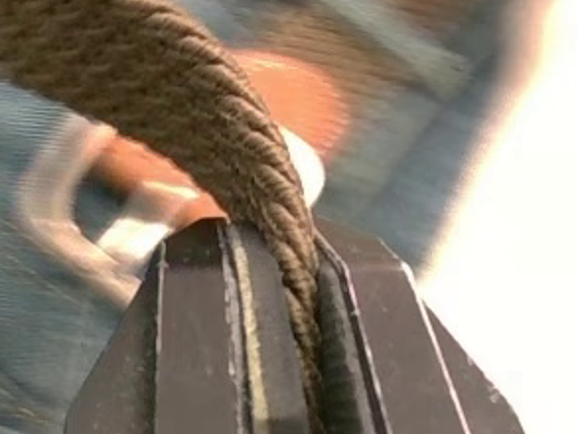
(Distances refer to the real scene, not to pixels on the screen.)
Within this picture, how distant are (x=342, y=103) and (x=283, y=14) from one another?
0.086 ft

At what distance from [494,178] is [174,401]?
0.167 metres

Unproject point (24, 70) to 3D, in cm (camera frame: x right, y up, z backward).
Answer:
(-3.0, 1.7, -8.6)

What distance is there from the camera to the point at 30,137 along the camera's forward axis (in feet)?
0.470

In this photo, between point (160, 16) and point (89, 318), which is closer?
point (160, 16)

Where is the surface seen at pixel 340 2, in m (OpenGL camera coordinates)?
(0.012, 0.052, -0.192)

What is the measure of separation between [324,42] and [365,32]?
0.012 metres

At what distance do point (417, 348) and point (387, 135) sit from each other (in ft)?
0.399

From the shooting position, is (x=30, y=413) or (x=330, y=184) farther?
(x=330, y=184)

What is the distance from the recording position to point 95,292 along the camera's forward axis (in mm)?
136

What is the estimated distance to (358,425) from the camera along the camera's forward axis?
0.061 m

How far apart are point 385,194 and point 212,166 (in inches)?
3.99

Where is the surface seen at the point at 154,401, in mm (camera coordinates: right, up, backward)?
(-11, -15, -61)

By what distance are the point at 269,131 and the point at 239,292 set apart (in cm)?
1.7

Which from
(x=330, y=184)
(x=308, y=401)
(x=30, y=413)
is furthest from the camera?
(x=330, y=184)

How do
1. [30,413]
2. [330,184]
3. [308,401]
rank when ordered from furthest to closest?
[330,184], [30,413], [308,401]

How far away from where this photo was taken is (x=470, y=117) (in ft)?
0.677

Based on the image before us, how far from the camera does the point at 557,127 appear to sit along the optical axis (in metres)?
0.232

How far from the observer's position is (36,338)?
13.0 cm

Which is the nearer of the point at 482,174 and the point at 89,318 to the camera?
the point at 89,318

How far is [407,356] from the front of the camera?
0.065m

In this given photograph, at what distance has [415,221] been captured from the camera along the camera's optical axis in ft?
0.593

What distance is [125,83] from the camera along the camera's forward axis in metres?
0.083
